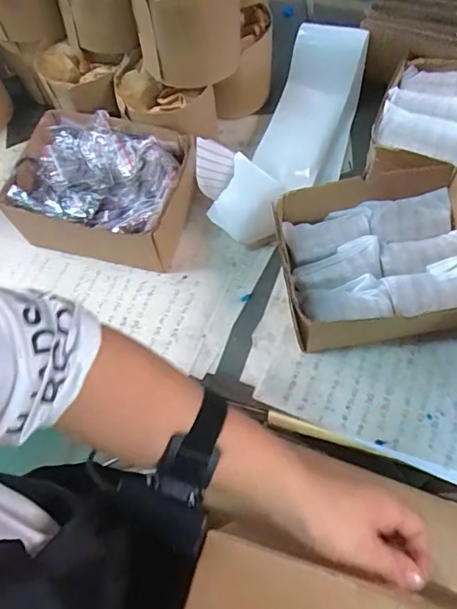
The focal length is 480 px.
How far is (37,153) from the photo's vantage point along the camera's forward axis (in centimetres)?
55.2

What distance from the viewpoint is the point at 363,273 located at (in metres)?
0.509

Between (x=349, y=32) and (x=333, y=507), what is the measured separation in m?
0.533

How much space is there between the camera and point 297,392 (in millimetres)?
506

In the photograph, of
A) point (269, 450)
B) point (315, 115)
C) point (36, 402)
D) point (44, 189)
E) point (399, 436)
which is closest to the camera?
point (36, 402)

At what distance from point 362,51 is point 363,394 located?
0.415 m

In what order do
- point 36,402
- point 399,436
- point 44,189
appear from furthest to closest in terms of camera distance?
point 44,189
point 399,436
point 36,402

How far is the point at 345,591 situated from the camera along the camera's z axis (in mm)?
330

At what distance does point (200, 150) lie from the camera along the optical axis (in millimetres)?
571

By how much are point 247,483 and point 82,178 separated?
1.239 feet

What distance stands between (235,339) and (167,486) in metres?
0.212

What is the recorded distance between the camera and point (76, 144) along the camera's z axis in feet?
1.832

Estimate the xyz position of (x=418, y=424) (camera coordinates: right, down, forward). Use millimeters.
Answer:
(190, 120, 482)

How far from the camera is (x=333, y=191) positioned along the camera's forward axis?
502mm

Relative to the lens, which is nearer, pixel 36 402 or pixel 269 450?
pixel 36 402

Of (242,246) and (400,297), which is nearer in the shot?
(400,297)

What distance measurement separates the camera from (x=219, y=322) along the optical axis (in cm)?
54.3

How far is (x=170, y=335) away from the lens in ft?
1.791

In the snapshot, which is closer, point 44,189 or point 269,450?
point 269,450

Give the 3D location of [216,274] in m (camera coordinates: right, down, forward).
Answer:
(-0.015, -0.036, 0.570)

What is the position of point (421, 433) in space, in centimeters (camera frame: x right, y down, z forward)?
(19.1, 12.7, 47.8)

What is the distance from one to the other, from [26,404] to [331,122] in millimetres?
517

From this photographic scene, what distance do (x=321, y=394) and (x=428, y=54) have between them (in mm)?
427
